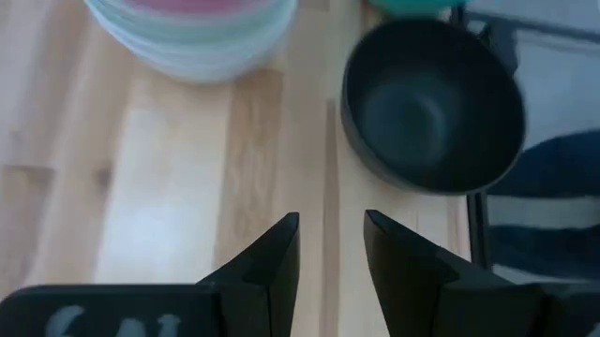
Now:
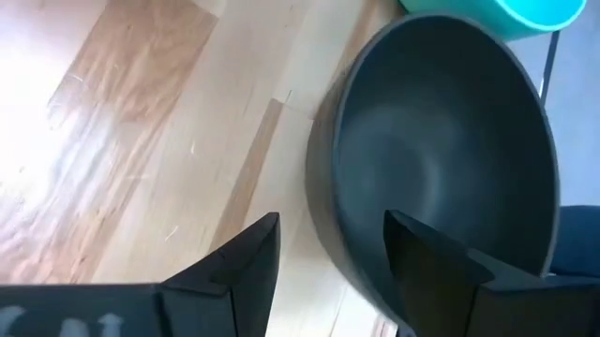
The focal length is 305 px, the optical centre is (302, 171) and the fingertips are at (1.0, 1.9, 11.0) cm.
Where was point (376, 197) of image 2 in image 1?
[403, 141]
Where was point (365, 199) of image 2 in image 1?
[397, 145]
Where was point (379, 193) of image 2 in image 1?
[403, 137]
